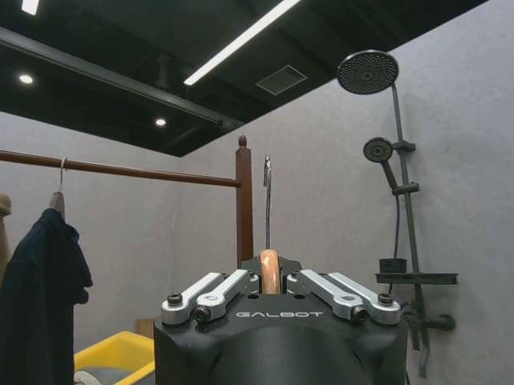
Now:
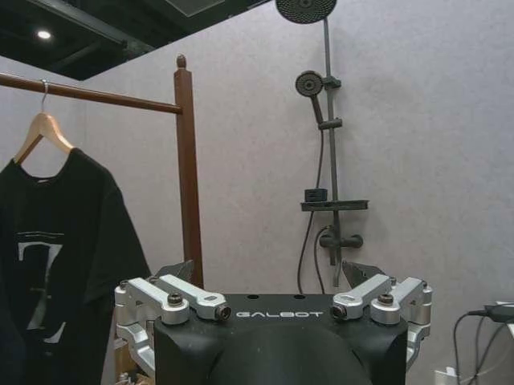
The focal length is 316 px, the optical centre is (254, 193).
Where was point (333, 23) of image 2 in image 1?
[403, 90]
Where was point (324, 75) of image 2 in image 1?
[395, 140]
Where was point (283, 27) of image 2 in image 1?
[352, 98]
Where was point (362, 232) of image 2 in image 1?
[454, 312]
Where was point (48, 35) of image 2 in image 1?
[163, 122]
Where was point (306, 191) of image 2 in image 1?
[381, 260]
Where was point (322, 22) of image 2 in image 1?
[390, 89]
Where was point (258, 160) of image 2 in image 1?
[331, 226]
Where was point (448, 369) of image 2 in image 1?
out of view
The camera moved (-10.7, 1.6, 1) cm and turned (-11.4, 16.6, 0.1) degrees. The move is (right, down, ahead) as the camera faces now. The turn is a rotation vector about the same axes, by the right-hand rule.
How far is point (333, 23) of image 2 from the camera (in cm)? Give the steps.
Match in image 1: (403, 90)
Lens distortion: small
Without the rotation = (403, 90) rotated by (11.4, -16.6, -0.1) degrees = (309, 27)
Parallax in x = 309 - 333 = -24 px
Pixels from centre = 309 - 254 = 55 px
Depth = (focal length * move right - pixels from centre * move ahead) / parallax = (316 * (-10.7) - 55 * 1) / (-24) = (-3381.2 - 55) / (-24) = -3436.2 / (-24) = 143.2 cm
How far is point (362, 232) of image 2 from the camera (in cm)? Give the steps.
Match in image 1: (454, 312)
Lens distortion: small
Without the rotation = (454, 312) rotated by (11.4, -16.6, -0.1) degrees = (337, 234)
Parallax in x = 337 - 362 = -25 px
Pixels from centre = 337 - 254 = 83 px
Depth = (focal length * move right - pixels from centre * move ahead) / parallax = (316 * (-10.7) - 83 * 1) / (-25) = (-3381.2 - 83) / (-25) = -3464.2 / (-25) = 138.6 cm
